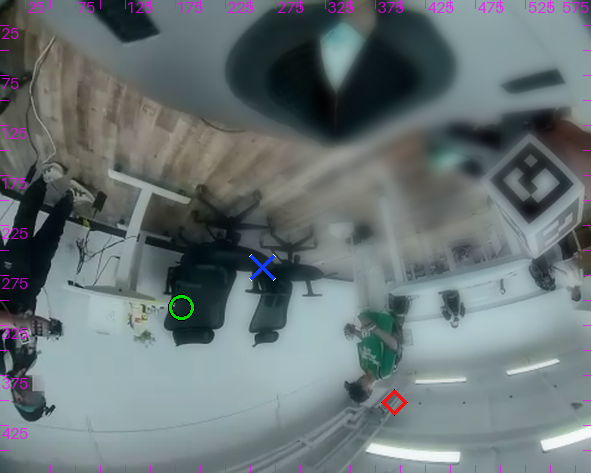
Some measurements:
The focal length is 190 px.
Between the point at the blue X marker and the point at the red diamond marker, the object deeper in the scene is the point at the red diamond marker.
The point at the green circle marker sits 1.27 m from the camera.
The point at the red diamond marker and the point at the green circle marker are 4.08 m apart.
